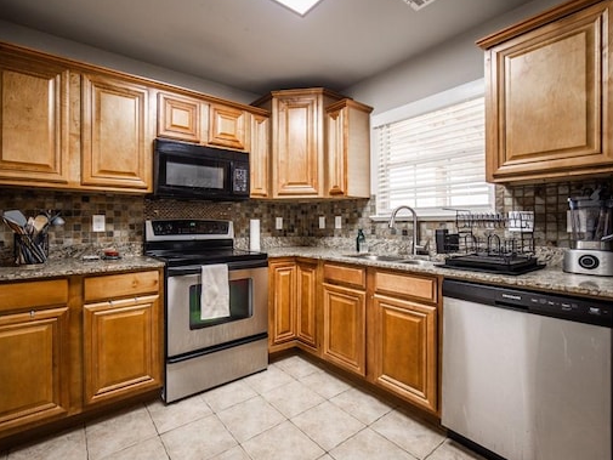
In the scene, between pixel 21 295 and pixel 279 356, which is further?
pixel 279 356

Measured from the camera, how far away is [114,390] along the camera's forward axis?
1.93 metres

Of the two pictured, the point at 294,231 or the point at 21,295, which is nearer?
the point at 21,295

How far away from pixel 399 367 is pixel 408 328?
0.25 meters

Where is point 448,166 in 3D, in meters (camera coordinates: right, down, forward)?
(1.07, -0.48, 2.56)

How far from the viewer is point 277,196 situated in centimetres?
299

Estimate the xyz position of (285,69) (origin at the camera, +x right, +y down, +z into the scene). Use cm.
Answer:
(-19, -141, 287)

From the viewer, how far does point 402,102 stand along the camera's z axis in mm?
2809

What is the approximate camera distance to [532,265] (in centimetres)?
185

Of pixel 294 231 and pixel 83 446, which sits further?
pixel 294 231

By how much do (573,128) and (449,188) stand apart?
94cm

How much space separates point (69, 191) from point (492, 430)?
2853 millimetres

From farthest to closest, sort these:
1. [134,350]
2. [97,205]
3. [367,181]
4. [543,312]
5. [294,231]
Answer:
1. [294,231]
2. [367,181]
3. [97,205]
4. [134,350]
5. [543,312]

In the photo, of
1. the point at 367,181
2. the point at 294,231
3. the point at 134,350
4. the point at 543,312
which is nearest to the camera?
the point at 543,312

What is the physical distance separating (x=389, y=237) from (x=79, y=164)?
2.37 metres

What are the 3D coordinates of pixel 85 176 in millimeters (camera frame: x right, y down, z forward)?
(-1451, -351, 2080)

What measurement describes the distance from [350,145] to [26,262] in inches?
97.7

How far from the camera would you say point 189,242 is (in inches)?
110

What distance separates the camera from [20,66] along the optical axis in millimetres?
1848

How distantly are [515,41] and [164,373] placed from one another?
2.85 m

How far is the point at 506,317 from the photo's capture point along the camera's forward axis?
1572mm

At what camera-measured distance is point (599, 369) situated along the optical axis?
1.34 metres

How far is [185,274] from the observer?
7.02 ft
